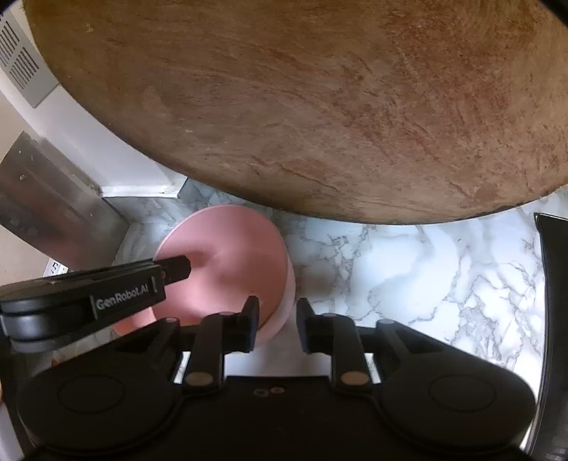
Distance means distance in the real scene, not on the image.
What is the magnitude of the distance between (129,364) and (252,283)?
0.156 m

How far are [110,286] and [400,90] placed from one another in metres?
0.158

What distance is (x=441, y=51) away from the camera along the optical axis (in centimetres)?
7.3

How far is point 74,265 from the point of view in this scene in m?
0.241

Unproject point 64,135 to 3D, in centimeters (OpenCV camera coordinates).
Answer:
(-21.7, -10.7, 18.4)

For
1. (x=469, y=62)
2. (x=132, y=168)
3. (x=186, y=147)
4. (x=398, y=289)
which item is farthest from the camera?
(x=132, y=168)

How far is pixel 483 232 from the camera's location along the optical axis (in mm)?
187

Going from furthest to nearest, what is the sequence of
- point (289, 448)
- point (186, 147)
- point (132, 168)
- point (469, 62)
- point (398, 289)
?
point (132, 168)
point (398, 289)
point (186, 147)
point (469, 62)
point (289, 448)

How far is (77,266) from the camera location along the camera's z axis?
246 millimetres

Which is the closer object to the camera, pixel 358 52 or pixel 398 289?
pixel 358 52

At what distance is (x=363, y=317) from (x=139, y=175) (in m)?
0.241

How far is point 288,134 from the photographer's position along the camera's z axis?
141 millimetres

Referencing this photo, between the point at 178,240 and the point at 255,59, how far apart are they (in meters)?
0.153

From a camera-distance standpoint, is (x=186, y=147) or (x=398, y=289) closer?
(x=186, y=147)

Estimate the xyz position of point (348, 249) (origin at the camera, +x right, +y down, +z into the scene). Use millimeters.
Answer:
(59, 7, 219)

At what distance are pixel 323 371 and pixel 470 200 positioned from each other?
0.171 meters

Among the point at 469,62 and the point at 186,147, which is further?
the point at 186,147

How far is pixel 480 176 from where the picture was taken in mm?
136

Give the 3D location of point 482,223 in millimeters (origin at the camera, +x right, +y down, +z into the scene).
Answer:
(189, -16, 191)

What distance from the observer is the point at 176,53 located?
9.4 cm

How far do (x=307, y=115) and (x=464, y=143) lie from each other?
3.66 inches

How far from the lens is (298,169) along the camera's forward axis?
16.9 cm

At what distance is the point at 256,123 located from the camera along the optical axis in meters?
0.136
